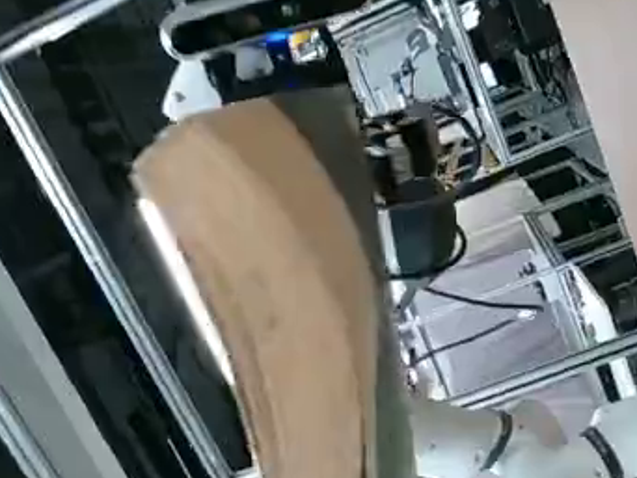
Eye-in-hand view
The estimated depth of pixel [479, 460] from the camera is 101 cm.
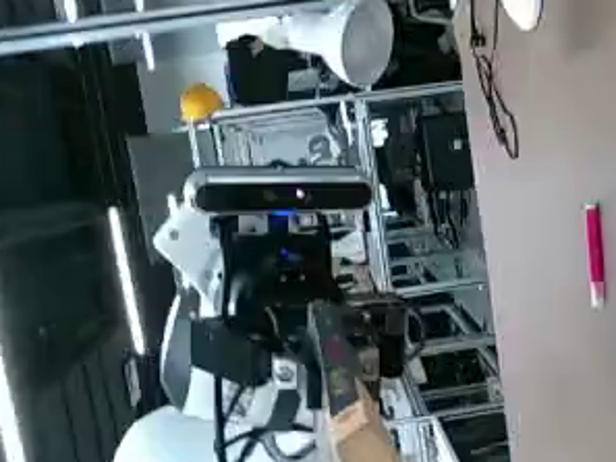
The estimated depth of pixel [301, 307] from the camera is 50 cm.
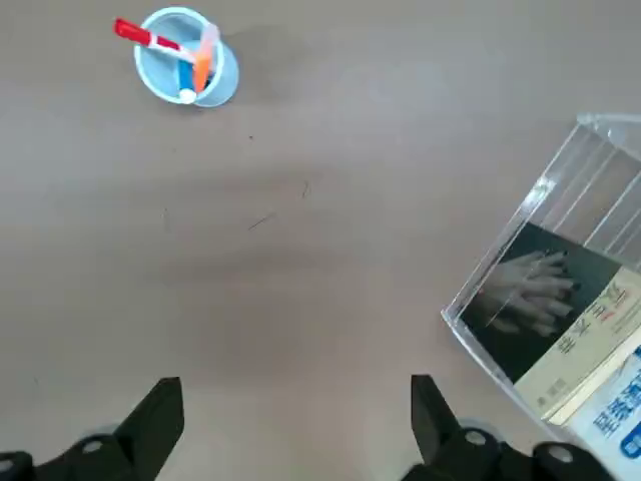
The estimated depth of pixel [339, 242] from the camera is 54 cm.
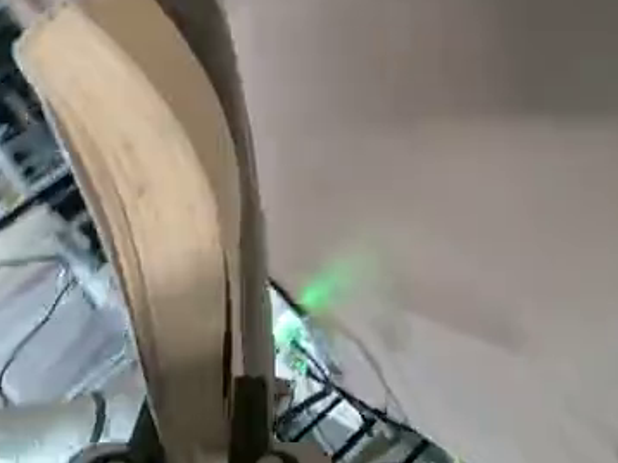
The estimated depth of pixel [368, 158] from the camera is 71 cm.
